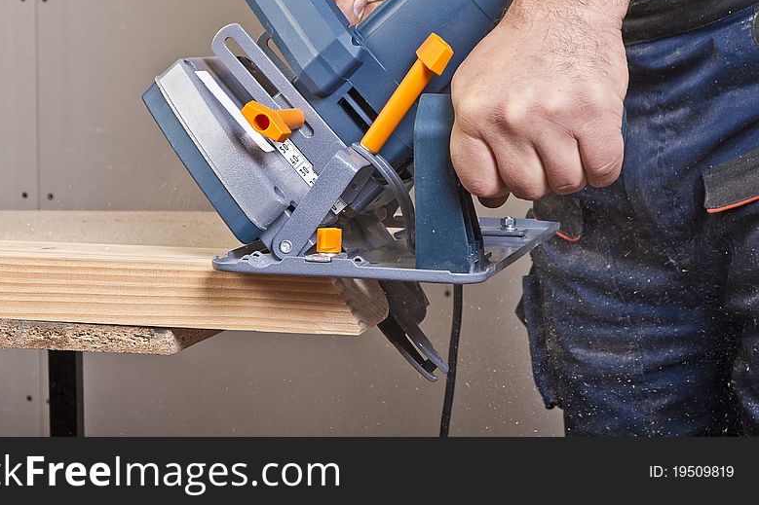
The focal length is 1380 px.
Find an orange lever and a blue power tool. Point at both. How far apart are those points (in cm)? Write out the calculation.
Orange lever: pixel (408, 90), depth ≈ 77.0 cm
Blue power tool: pixel (350, 126), depth ≈ 79.1 cm
Gap across the image ≈ 3.7 cm
Depth gap = 79.1 - 77.0 = 2.1 cm
Total distance = sqrt(gap across the image^2 + depth gap^2) = sqrt(3.7^2 + 2.1^2) = 4.3 cm
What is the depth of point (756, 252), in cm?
87.2
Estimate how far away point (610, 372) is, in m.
1.041
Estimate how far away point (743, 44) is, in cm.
88.6
